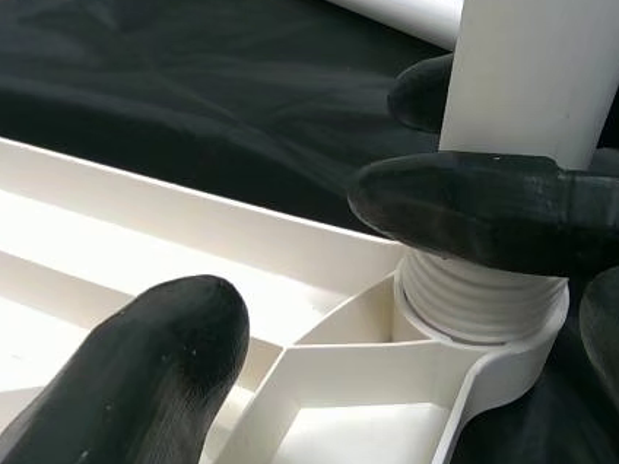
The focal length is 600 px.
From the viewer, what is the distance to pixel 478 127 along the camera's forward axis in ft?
0.485

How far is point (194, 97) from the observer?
13.60 inches

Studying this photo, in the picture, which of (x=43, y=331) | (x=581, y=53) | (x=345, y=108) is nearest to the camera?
(x=581, y=53)

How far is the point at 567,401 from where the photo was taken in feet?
0.636

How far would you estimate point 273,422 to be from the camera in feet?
0.548

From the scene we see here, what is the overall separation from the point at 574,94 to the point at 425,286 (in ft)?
0.236

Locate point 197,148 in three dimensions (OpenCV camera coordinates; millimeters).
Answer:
(-56, -42, 309)

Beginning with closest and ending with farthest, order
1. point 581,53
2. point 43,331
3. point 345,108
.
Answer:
point 581,53, point 43,331, point 345,108

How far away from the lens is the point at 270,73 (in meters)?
0.367

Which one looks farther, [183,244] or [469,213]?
[183,244]

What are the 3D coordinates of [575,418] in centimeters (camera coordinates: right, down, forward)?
(9.0, 6.3, 18.9)

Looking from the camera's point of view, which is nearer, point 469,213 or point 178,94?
point 469,213

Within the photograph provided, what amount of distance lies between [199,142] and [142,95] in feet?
0.206

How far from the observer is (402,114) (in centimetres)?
22.3

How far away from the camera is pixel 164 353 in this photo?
73mm

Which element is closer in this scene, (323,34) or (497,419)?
(497,419)

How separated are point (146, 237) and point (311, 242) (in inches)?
2.95

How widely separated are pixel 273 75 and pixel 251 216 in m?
0.163

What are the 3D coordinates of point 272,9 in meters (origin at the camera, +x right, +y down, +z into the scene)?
(-0.027, -0.165, 0.449)

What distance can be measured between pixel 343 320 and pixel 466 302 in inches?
1.59

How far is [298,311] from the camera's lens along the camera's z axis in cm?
22.2

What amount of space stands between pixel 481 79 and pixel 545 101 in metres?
0.017

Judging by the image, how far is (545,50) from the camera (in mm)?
130
